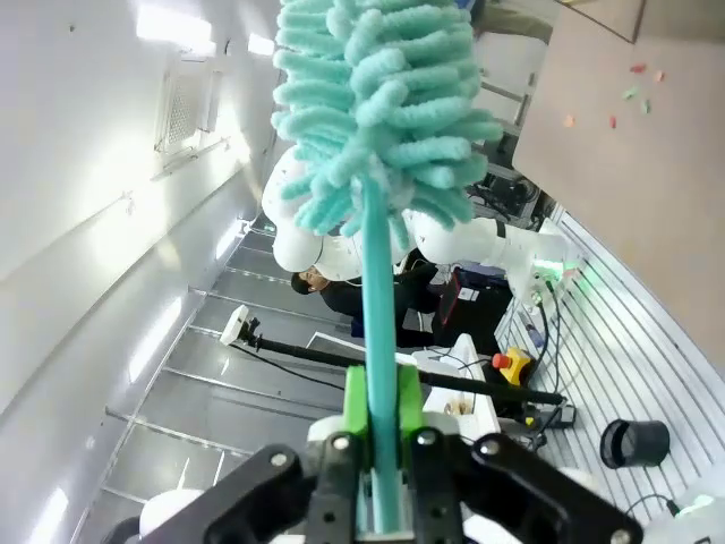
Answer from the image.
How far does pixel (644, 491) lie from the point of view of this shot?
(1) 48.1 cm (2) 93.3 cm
1
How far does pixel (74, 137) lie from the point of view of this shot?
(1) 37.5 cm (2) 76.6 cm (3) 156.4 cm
3
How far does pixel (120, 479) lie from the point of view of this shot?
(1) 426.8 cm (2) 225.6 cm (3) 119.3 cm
2
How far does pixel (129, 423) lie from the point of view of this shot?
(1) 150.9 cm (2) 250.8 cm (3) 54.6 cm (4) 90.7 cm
2
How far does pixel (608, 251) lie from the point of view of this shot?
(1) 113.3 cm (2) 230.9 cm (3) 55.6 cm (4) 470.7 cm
3
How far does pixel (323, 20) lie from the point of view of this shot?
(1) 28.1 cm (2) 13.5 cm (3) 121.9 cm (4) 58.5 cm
2
